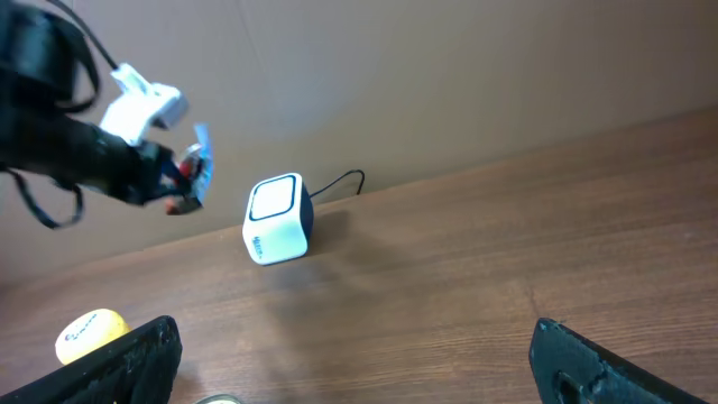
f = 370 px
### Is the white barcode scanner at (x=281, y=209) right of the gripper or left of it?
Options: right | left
left

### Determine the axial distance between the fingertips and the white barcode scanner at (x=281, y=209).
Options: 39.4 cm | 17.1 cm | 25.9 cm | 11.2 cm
39.4 cm

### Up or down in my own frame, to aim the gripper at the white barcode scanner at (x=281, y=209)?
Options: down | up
down

